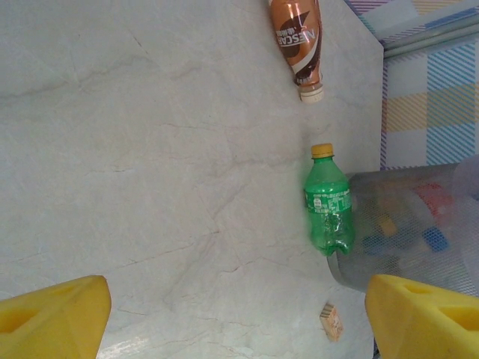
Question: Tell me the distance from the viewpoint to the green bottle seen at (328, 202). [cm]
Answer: 40.1 cm

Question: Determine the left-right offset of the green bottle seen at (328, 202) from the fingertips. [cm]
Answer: 12.7 cm to the right

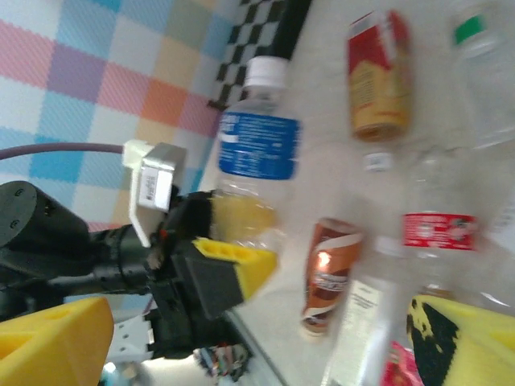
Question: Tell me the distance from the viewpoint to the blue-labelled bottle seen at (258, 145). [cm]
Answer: 22.4 cm

